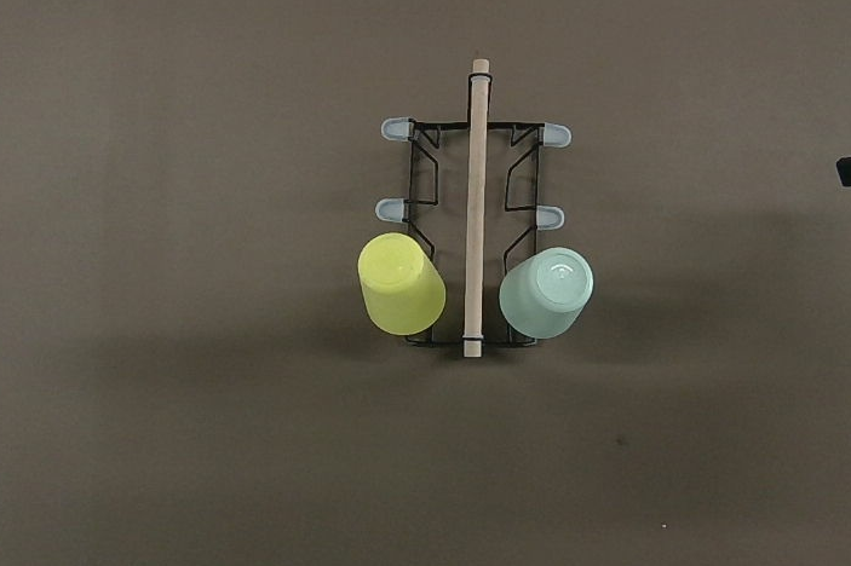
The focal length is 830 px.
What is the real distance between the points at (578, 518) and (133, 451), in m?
0.449
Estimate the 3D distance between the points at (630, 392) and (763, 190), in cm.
25.2
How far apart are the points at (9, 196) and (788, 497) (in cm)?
85.0
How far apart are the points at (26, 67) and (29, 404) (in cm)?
35.2
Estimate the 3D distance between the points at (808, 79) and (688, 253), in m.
0.229
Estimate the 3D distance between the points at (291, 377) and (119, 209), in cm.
24.8
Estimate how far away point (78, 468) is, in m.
0.821
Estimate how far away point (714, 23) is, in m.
0.882
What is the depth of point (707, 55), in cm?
88.0
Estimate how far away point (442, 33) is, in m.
0.885
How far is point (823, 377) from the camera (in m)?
0.841
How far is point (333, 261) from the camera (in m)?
0.854
